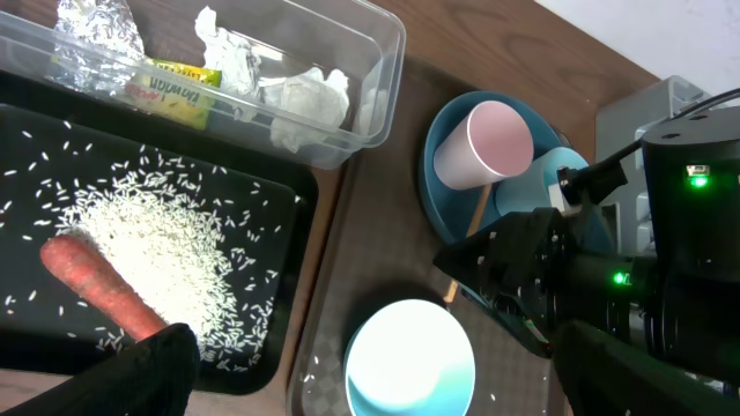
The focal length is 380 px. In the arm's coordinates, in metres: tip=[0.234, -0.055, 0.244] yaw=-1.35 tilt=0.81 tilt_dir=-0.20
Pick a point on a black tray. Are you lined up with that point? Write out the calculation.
Black tray: pixel (260, 295)
Going straight down, the gripper lands at: (255, 318)
Gap right in the image: about 0.002 m
Gap up in the image: about 0.020 m
Image right, in the arm's axes = (cos(yaw), sin(yaw)) = (cos(-1.35), sin(-1.35)) = (0.219, -0.976)
Image up, in the arm's axes = (-sin(yaw), cos(yaw)) = (0.976, 0.219)
Move = gap right * image right + gap up * image up = 0.002 * (0.219, -0.976) + 0.020 * (0.976, 0.219) = (0.020, 0.002) m
New position = tip + move = (0.234, -0.055) + (0.020, 0.002) = (0.254, -0.053) m
Distance to move = sqrt(0.020^2 + 0.002^2) = 0.02010 m
Lined up (within 0.02 m)? 0.02010 >= 0.02, so no
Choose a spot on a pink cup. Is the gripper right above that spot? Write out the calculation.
Pink cup: pixel (491, 146)
Going straight down, the gripper lands at: (255, 318)
Gap right in the image: about 0.190 m
Gap up in the image: about 0.157 m
Image right, in the arm's axes = (cos(yaw), sin(yaw)) = (cos(-1.35), sin(-1.35)) = (0.219, -0.976)
Image up, in the arm's axes = (-sin(yaw), cos(yaw)) = (0.976, 0.219)
Move = gap right * image right + gap up * image up = 0.190 * (0.219, -0.976) + 0.157 * (0.976, 0.219) = (0.195, -0.151) m
New position = tip + move = (0.234, -0.055) + (0.195, -0.151) = (0.429, -0.206) m
Distance to move = sqrt(0.195^2 + (-0.151)^2) = 0.247 m
Lined up (within 0.02 m)? 0.247 >= 0.02, so no
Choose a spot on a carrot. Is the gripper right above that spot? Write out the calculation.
Carrot: pixel (100, 283)
Going straight down, the gripper lands at: (255, 318)
Gap right in the image: about -0.113 m
Gap up in the image: about 0.023 m
Image right, in the arm's axes = (cos(yaw), sin(yaw)) = (cos(-1.35), sin(-1.35)) = (0.219, -0.976)
Image up, in the arm's axes = (-sin(yaw), cos(yaw)) = (0.976, 0.219)
Move = gap right * image right + gap up * image up = -0.113 * (0.219, -0.976) + 0.023 * (0.976, 0.219) = (-0.002, 0.115) m
New position = tip + move = (0.234, -0.055) + (-0.002, 0.115) = (0.232, 0.060) m
Distance to move = sqrt((-0.002)^2 + 0.115^2) = 0.115 m
Lined up (within 0.02 m)? 0.115 >= 0.02, so no
